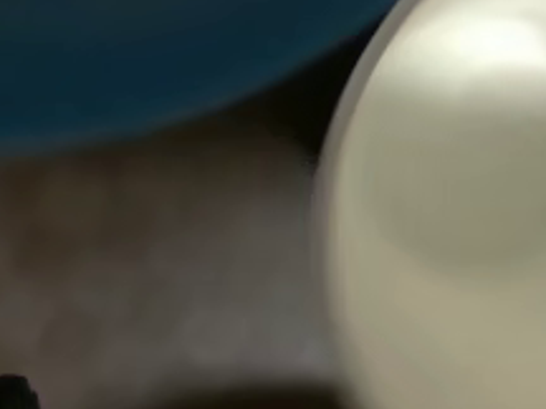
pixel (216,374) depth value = 17.3 cm.
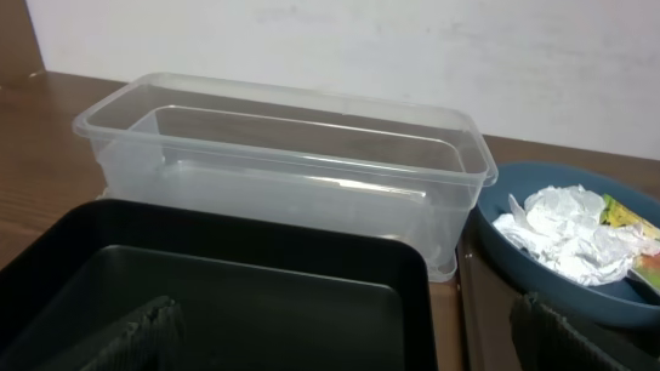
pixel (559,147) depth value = 59.2 cm.
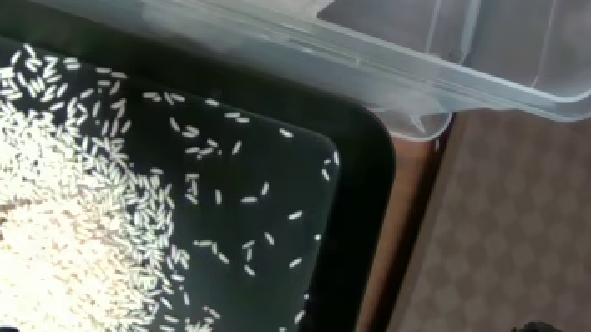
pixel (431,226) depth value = 28.4 cm.
